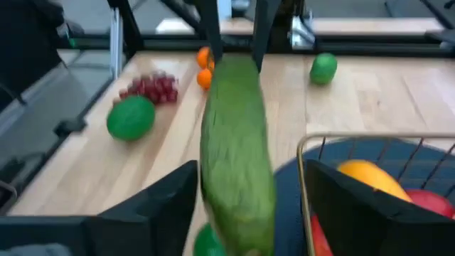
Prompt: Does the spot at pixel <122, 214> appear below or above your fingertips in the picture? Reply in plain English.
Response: In the picture, the spot at pixel <122, 214> is below the fingertips.

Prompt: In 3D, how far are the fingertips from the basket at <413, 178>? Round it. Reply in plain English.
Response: It's 31 cm.

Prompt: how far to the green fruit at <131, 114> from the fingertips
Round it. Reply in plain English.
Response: About 31 cm.

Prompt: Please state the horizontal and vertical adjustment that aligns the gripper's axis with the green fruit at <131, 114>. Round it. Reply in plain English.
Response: Move 17 cm left and 5 cm down.

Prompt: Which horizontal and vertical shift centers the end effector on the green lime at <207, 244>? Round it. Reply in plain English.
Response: Roughly 3 cm left and 13 cm down.

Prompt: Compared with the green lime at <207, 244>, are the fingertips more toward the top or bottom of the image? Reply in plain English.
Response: The fingertips are closer to the top edge than the green lime at <207, 244>.

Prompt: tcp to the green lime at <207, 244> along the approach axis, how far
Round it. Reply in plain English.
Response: 7 cm ahead.

